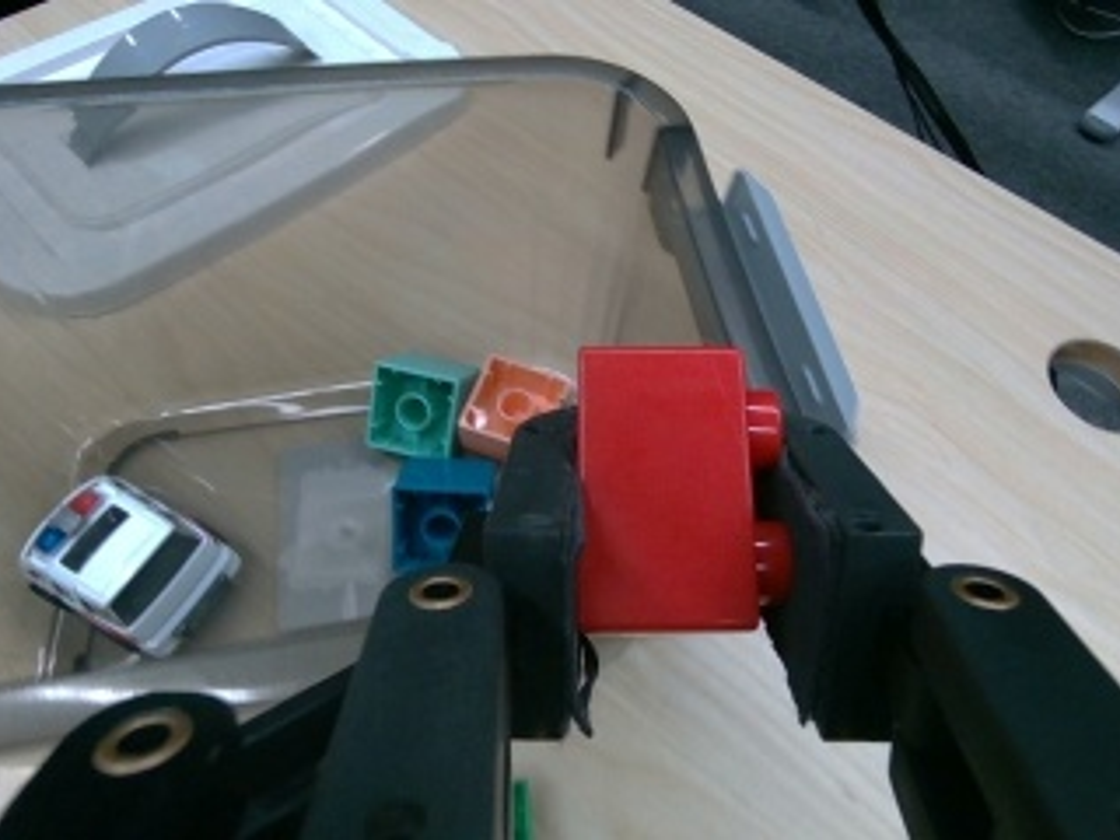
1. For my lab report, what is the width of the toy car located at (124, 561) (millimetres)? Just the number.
53
